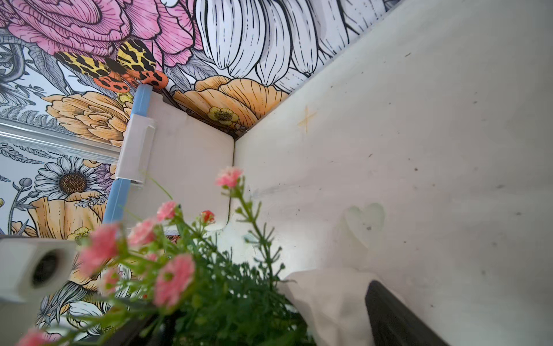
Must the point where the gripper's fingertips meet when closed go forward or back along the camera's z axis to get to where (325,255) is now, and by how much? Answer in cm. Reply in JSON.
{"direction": "forward", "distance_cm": 9.3}

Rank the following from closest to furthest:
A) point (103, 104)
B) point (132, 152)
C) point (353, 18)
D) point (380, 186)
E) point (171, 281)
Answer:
point (171, 281) < point (380, 186) < point (353, 18) < point (132, 152) < point (103, 104)

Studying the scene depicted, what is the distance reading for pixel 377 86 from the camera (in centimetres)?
17.9

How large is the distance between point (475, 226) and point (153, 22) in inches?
13.08

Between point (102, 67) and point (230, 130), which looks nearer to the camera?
point (102, 67)

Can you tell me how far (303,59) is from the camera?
0.24m

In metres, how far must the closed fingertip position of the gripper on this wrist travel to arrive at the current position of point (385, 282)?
0.10

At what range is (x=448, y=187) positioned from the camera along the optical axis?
0.12m

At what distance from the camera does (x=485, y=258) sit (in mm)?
104

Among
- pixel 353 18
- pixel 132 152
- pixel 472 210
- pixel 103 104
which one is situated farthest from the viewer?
pixel 103 104

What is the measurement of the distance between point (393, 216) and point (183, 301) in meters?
0.15

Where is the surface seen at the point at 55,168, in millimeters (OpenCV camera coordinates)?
(-562, -32, 503)

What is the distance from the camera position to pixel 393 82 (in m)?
0.17

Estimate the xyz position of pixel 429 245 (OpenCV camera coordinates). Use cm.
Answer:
(10.2, 3.9, 12.5)

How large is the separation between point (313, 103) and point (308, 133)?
40mm

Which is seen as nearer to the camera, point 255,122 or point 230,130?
point 255,122

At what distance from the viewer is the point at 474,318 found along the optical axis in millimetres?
103

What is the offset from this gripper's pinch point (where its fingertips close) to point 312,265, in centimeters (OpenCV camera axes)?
(4.1, 3.0, 10.4)

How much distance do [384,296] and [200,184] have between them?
12.86 inches

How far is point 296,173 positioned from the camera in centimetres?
25.1

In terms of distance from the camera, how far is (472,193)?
0.372 ft

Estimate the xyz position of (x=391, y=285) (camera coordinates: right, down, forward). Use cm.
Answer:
(8.6, 6.9, 13.8)

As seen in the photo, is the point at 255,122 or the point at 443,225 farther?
the point at 255,122

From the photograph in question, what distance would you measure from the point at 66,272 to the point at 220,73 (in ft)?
0.85

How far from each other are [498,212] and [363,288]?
0.265 ft

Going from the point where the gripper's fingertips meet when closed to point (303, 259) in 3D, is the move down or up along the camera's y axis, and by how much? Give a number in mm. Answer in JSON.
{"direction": "down", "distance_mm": 29}

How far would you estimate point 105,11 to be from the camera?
0.689ft
